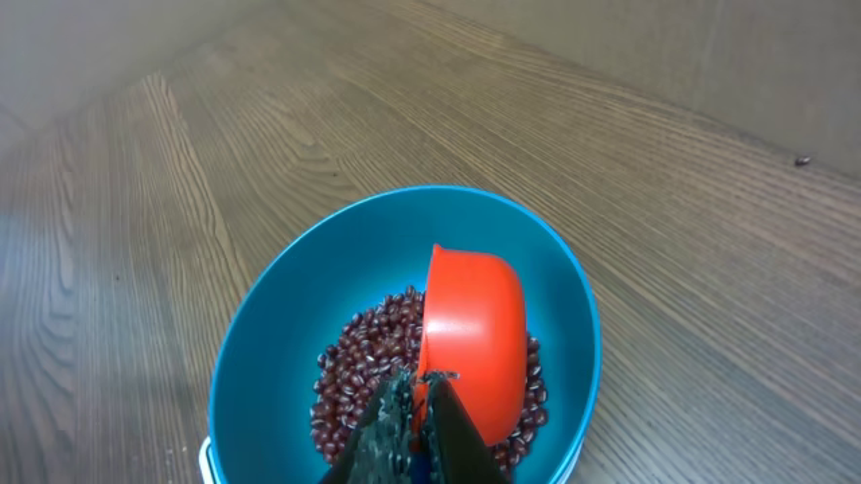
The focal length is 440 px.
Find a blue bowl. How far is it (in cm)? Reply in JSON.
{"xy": [359, 256], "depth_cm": 25.1}
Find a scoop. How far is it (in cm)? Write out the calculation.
Location: (474, 336)
Opposite edges: (422, 341), (525, 351)
Size in the image = √((525 - 422)² + (351 - 341)²) = 103 px
True size ≈ 3.1 cm
Depth = focal length · true size / size in the image = 440 · 3.1 / 103 = 13.2 cm
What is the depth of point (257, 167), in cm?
47.6
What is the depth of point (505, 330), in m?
0.127
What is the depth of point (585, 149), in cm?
35.9
